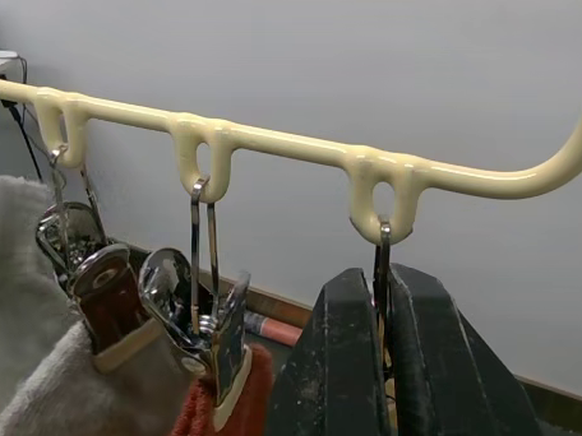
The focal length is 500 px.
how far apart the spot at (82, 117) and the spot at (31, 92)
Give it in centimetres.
1.5 centimetres
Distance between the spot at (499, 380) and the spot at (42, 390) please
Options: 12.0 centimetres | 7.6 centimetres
12.0 centimetres
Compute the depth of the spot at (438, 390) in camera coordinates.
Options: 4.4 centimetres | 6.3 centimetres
6.3 centimetres
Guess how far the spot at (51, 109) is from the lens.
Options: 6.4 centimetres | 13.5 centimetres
13.5 centimetres
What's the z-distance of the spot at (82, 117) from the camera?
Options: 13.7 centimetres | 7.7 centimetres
13.7 centimetres
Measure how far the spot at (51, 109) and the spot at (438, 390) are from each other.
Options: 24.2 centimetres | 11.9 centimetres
11.9 centimetres
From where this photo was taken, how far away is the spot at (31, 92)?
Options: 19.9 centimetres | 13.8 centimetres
13.8 centimetres
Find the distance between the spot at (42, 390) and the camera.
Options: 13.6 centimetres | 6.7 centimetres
13.6 centimetres
